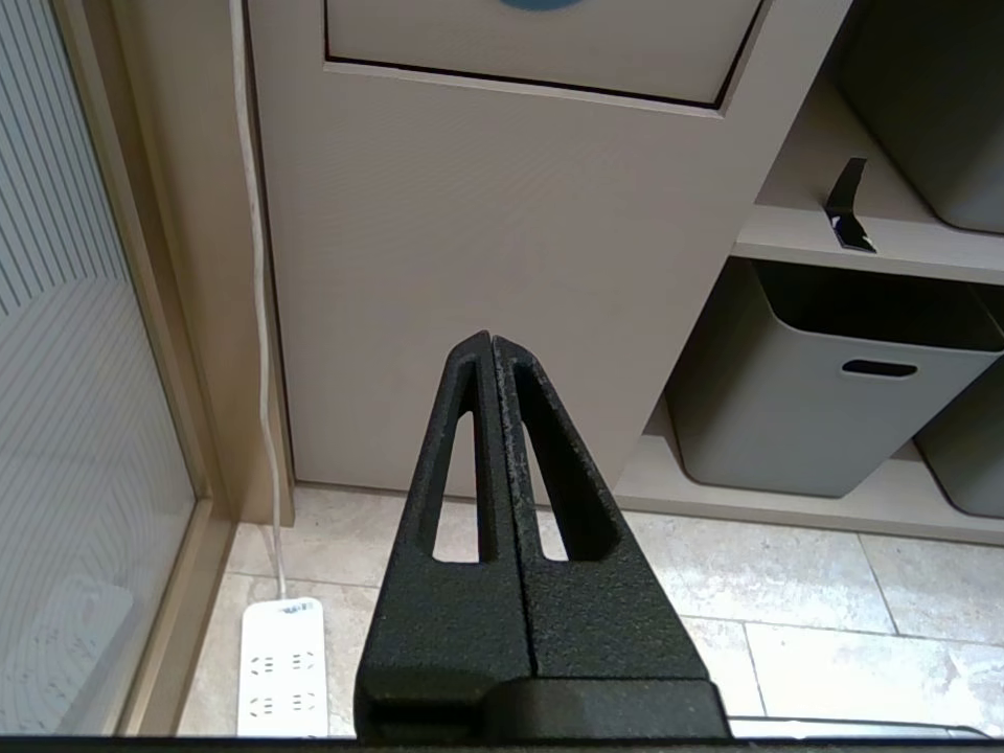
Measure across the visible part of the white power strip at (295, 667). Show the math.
Physical size ~ 9.0 cm
Opposite edges: (241, 667), (325, 667)
Size in the image = 325 - 241 = 84 px
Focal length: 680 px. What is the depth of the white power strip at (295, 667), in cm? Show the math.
Depth = focal length * physical size / size in the image = 680 * 9.0 / 84 = 72.9 cm
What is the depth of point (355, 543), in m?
0.86
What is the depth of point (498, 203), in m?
0.56
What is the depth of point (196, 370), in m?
0.65
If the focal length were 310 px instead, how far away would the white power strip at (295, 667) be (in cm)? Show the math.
Depth = focal length * physical size / size in the image = 310 * 9.0 / 84 = 33.2 cm
